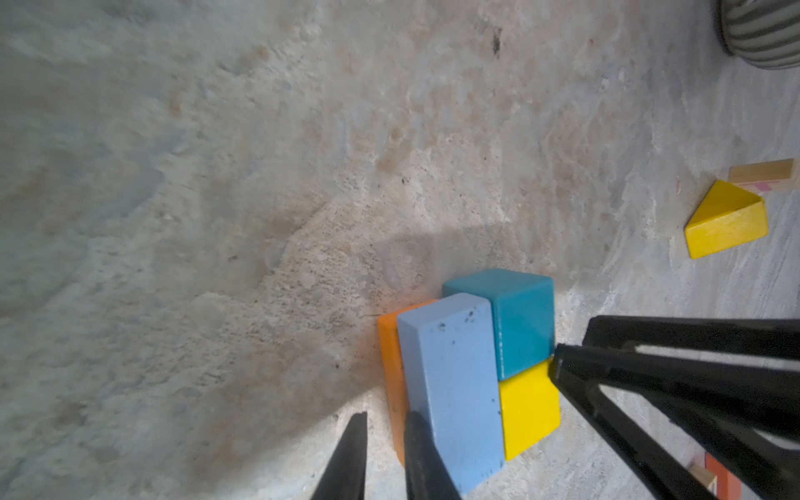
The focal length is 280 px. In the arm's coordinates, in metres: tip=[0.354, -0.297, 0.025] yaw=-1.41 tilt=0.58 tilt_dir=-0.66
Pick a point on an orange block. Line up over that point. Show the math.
Orange block: at (398, 401)
Going straight down, the gripper lands at: (364, 402)
Error right in the image ~ 0.008 m
Error up in the image ~ 0.004 m
Image right, in the arm's axes = (cos(yaw), sin(yaw)) = (cos(-1.41), sin(-1.41)) = (0.160, -0.987)
Image up, in the arm's axes = (-sin(yaw), cos(yaw)) = (0.987, 0.160)
Move = error right * image right + error up * image up = 0.008 * (0.160, -0.987) + 0.004 * (0.987, 0.160) = (0.005, -0.007) m
Target = tip + move = (0.354, -0.297) + (0.005, -0.007) = (0.359, -0.304) m
Length of the move = sqrt(0.005**2 + (-0.007)**2) = 0.009 m
Lined up before the move (within 0.02 m)? 0.009 < 0.02, so yes
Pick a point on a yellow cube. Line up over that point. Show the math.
Yellow cube: at (529, 393)
Going straight down, the gripper lands at: (364, 402)
Error right in the image ~ 0.054 m
Error up in the image ~ 0.005 m
Image right, in the arm's axes = (cos(yaw), sin(yaw)) = (cos(-1.41), sin(-1.41)) = (0.160, -0.987)
Image up, in the arm's axes = (-sin(yaw), cos(yaw)) = (0.987, 0.160)
Move = error right * image right + error up * image up = 0.054 * (0.160, -0.987) + 0.005 * (0.987, 0.160) = (0.014, -0.052) m
Target = tip + move = (0.354, -0.297) + (0.014, -0.052) = (0.368, -0.349) m
Length of the move = sqrt(0.014**2 + (-0.052)**2) = 0.054 m
Lined up before the move (within 0.02 m)? 0.054 >= 0.02, so no
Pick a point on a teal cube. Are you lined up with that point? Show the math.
Teal cube: at (518, 294)
Going straight down, the gripper lands at: (364, 402)
Error right in the image ~ 0.044 m
Error up in the image ~ 0.040 m
Image right, in the arm's axes = (cos(yaw), sin(yaw)) = (cos(-1.41), sin(-1.41)) = (0.160, -0.987)
Image up, in the arm's axes = (-sin(yaw), cos(yaw)) = (0.987, 0.160)
Move = error right * image right + error up * image up = 0.044 * (0.160, -0.987) + 0.040 * (0.987, 0.160) = (0.047, -0.037) m
Target = tip + move = (0.354, -0.297) + (0.047, -0.037) = (0.401, -0.334) m
Length of the move = sqrt(0.047**2 + (-0.037)**2) = 0.060 m
Lined up (within 0.02 m)? 0.060 >= 0.02, so no
